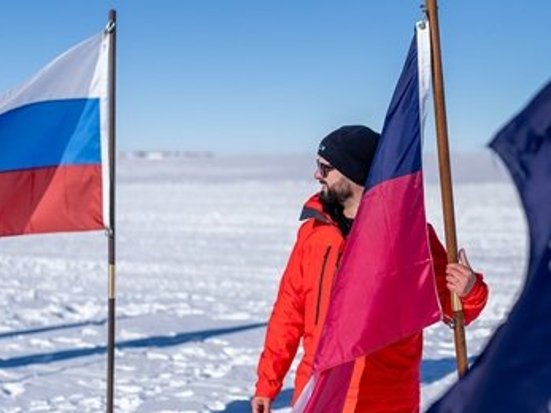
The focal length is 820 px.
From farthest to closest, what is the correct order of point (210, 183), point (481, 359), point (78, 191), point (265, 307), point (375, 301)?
point (210, 183) > point (265, 307) > point (78, 191) > point (375, 301) > point (481, 359)

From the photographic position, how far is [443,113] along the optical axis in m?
2.59

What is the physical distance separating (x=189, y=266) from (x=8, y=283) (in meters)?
2.80

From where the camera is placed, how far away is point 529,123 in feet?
6.49

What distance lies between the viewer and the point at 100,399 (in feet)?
21.5

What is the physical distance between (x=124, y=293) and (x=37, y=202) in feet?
24.4

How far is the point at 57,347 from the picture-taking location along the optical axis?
8.53 metres

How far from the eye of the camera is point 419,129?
9.04 ft

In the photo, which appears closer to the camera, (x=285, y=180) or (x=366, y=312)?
(x=366, y=312)

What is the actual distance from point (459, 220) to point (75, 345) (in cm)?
1106

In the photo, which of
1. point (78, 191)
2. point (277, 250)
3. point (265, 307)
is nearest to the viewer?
point (78, 191)

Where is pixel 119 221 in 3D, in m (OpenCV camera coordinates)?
(-4.17, 0.40, 22.67)

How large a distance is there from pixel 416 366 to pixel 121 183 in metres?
39.2

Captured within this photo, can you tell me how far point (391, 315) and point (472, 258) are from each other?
33.6 feet

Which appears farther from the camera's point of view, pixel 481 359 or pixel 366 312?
pixel 366 312

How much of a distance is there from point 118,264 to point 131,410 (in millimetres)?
8188

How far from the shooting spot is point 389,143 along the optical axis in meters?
2.75

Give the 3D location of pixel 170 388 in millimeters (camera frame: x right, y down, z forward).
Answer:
(-840, 1470, 6802)

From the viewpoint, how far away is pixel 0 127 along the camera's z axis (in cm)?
429

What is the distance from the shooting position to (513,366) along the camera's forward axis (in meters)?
1.67

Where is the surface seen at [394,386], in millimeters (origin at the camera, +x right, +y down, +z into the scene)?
(449, 679, 3094)

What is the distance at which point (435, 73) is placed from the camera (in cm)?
261

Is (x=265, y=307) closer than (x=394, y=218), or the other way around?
(x=394, y=218)
